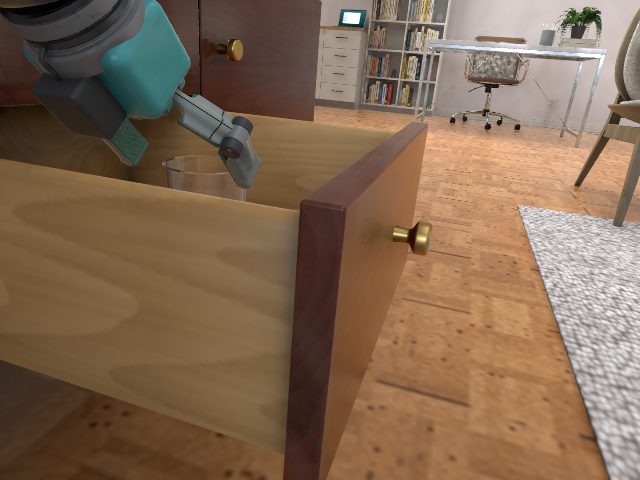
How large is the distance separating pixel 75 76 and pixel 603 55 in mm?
4208

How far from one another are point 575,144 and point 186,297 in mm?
4229

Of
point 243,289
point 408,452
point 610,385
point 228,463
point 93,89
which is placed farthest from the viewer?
point 610,385

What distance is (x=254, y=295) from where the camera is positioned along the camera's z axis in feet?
0.681

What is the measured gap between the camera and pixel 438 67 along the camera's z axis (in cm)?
510.5

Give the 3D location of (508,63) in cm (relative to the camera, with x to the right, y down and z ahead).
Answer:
(193.8, -181.4, 454.9)

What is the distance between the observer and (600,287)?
1.123 metres

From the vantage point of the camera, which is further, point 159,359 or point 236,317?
point 159,359

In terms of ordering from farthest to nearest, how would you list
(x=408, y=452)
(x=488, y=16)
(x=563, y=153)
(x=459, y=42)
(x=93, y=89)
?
(x=488, y=16) > (x=459, y=42) > (x=563, y=153) > (x=408, y=452) > (x=93, y=89)

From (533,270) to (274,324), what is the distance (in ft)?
3.838

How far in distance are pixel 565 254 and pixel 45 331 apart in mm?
1389

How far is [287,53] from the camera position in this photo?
77.5cm

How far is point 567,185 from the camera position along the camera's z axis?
2.275 metres

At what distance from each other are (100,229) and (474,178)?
224.6 cm

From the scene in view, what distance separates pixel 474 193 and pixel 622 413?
137.7 centimetres

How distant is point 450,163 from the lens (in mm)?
2595

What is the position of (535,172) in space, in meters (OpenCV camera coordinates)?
(1.236, -0.387, 2.538)

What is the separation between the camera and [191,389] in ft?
0.793

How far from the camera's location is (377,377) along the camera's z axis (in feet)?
2.421

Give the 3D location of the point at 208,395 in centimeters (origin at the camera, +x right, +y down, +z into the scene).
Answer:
(-6.0, 8.4, 23.9)

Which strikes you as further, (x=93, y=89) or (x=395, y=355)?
(x=395, y=355)

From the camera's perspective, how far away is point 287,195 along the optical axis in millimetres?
533

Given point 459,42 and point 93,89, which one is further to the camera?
point 459,42
